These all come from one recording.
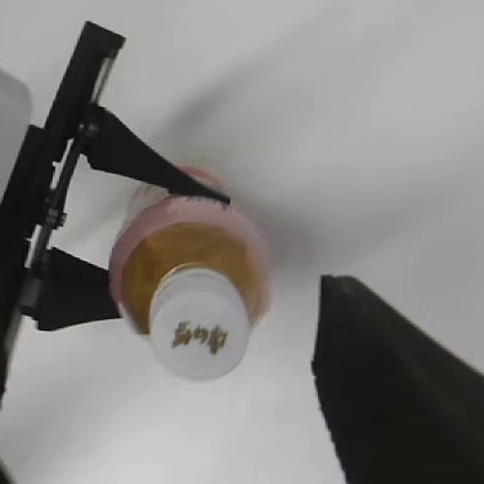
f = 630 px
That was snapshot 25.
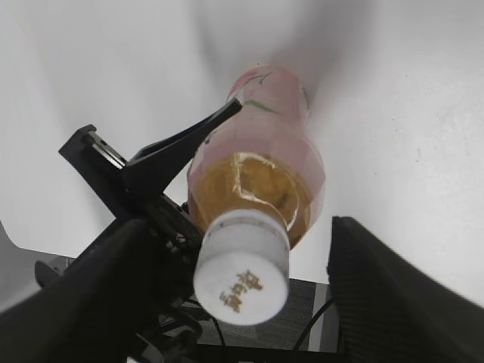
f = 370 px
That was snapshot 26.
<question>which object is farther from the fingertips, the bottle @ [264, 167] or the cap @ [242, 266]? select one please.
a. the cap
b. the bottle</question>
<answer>b. the bottle</answer>
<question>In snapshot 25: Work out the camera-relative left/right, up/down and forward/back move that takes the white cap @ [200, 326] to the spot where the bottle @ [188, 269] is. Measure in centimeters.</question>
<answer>0.3 centimetres left, then 1.5 centimetres up, then 2.4 centimetres forward</answer>
